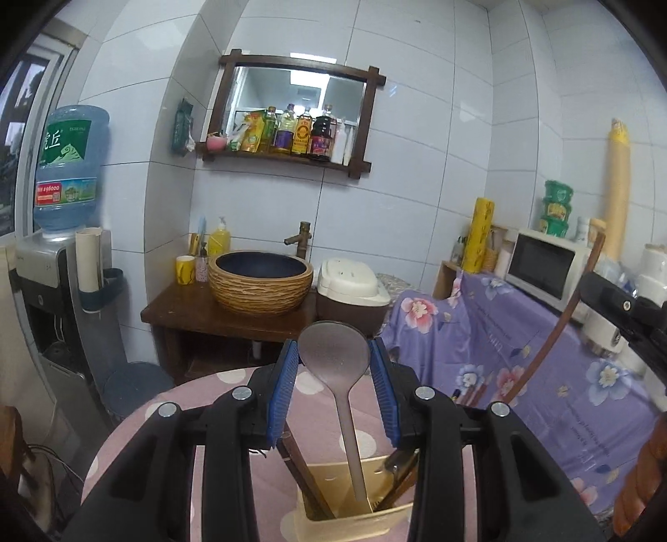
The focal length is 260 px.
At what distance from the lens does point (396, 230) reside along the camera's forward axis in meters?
1.195

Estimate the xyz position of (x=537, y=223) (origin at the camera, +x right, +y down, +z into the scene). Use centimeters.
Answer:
(88.8, -24.6, 83.3)

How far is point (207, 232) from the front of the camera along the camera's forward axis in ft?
3.455

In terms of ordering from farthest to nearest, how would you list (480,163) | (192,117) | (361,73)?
(480,163) → (361,73) → (192,117)

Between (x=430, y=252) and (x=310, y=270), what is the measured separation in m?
0.695

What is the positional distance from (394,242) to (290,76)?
95.5cm

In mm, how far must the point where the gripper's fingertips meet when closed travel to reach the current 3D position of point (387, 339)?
720

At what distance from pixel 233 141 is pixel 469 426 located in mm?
1108

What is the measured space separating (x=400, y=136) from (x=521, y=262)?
0.786 m

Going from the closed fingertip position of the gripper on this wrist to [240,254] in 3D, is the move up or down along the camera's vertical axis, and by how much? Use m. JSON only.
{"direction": "up", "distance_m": 0.136}

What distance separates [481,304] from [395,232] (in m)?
0.529

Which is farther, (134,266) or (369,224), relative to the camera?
(369,224)

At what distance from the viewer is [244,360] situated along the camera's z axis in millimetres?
963

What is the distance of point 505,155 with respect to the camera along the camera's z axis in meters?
1.006

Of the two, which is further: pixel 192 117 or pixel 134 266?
pixel 192 117

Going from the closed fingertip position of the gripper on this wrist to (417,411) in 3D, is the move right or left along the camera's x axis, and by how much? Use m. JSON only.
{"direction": "right", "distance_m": 0.026}

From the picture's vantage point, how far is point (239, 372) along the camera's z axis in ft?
1.746

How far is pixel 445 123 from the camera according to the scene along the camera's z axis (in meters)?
1.042

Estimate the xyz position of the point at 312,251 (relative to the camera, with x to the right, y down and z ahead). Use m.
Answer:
(-0.101, -0.128, 1.167)

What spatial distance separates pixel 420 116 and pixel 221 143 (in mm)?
926

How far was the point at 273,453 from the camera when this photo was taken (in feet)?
1.144

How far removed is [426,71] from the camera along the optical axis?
932 mm

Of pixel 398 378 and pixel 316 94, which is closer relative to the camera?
pixel 398 378

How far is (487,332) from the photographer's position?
0.866 m

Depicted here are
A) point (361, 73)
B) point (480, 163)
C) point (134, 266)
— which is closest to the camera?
point (134, 266)

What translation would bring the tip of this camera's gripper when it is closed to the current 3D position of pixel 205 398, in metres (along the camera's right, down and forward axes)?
(-0.260, 0.205, 0.298)

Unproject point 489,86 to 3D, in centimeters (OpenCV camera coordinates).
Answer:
(92.7, -115.1, 97.6)
